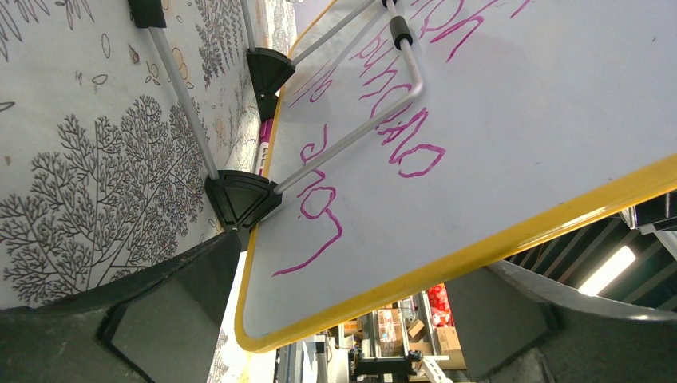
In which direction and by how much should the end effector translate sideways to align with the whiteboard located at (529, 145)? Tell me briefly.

Looks like 64mm to the right.

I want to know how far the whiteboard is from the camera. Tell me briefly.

That's 111mm.

